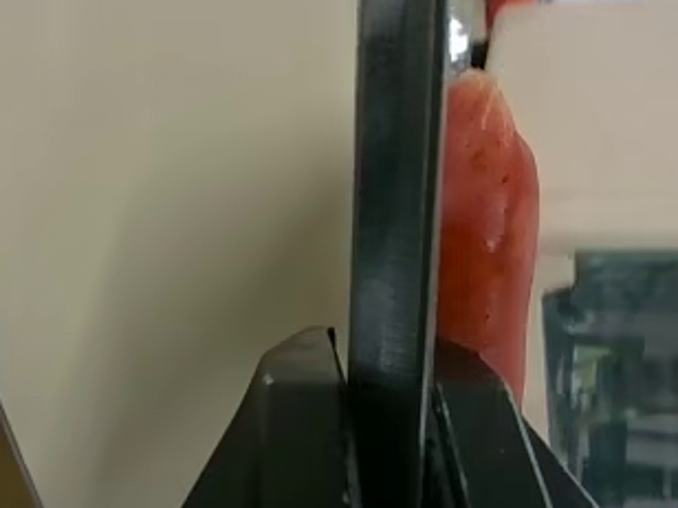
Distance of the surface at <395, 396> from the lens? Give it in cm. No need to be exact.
7
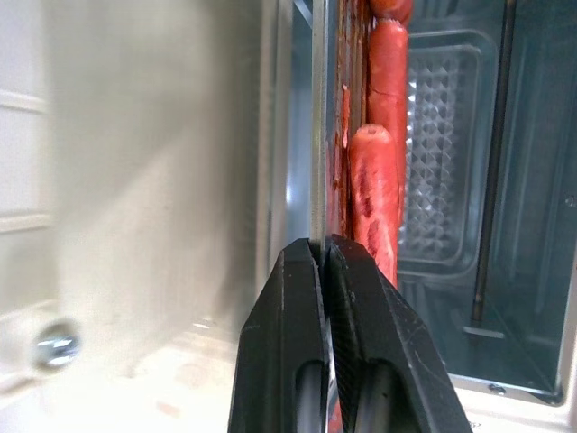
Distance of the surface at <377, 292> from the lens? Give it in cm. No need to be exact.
7
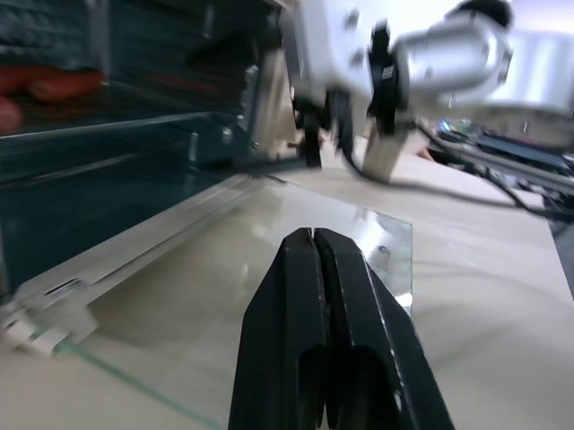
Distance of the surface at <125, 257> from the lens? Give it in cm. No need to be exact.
17
